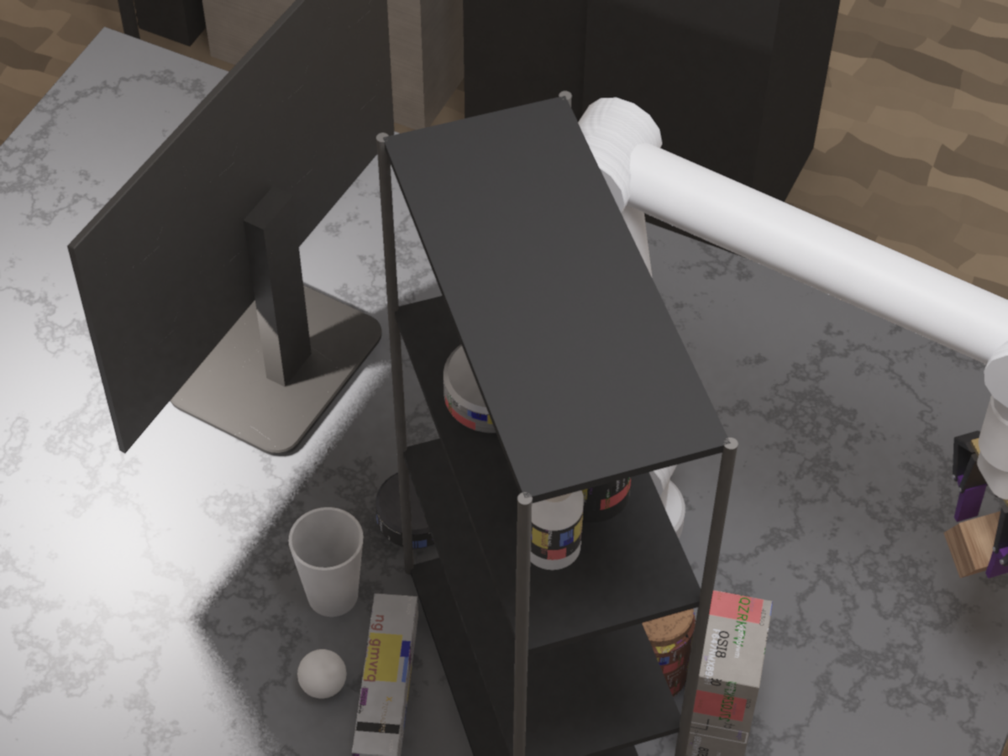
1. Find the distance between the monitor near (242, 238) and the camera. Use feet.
6.9
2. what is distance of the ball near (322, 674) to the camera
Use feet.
6.7
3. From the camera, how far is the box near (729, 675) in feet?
6.3
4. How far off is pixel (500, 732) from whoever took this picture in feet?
6.7
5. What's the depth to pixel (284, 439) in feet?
7.4
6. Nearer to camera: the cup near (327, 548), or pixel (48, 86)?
cup near (327, 548)
